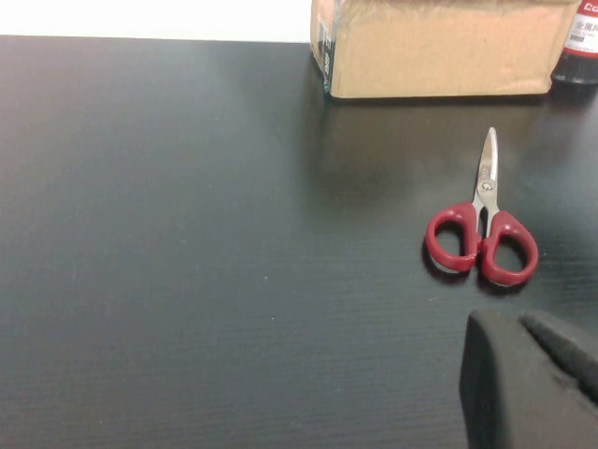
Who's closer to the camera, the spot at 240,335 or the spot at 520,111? the spot at 240,335
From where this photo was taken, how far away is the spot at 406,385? 26.5 centimetres
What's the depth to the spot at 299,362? 26.9 centimetres
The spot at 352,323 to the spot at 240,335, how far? 5.8 centimetres
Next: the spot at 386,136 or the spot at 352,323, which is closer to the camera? the spot at 352,323
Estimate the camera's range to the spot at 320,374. 26.5 centimetres
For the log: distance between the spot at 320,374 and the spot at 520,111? 33.0 centimetres
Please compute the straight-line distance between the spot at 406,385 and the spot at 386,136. 22.5 centimetres
